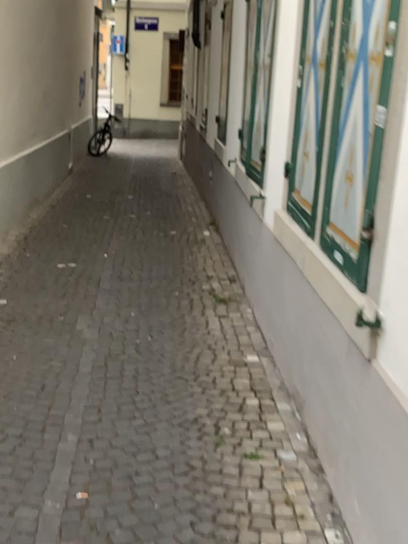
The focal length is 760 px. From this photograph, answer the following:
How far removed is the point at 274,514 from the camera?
8.84 ft

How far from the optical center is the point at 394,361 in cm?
224

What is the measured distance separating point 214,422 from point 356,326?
44.1 inches

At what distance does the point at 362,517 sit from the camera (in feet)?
7.93

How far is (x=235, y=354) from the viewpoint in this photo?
4345 millimetres

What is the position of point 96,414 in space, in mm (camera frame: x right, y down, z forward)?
(-493, 658, 3489)

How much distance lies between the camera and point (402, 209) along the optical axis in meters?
2.23

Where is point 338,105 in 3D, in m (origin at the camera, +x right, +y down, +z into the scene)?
(0.52, -0.65, 3.04)

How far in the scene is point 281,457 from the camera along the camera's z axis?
10.2 ft

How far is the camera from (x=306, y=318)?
3.41 m

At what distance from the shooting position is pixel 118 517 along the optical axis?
8.69 ft

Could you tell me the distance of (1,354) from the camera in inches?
162

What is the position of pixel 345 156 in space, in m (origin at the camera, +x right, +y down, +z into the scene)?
(0.53, -0.43, 2.89)
